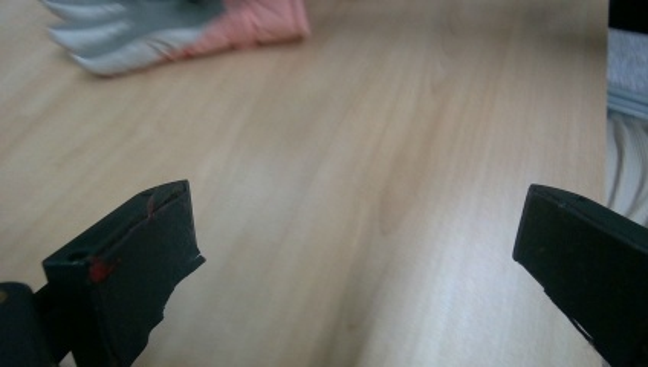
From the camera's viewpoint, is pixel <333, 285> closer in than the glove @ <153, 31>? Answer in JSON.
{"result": true}
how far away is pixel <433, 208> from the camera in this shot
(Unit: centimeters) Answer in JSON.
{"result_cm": 21.2}
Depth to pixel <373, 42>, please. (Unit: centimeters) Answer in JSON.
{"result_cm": 29.1}
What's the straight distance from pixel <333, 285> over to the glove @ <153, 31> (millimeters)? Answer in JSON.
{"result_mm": 232}
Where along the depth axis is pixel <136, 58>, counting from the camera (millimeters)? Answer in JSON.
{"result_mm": 260}
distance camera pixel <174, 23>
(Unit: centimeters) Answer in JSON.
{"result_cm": 25.7}
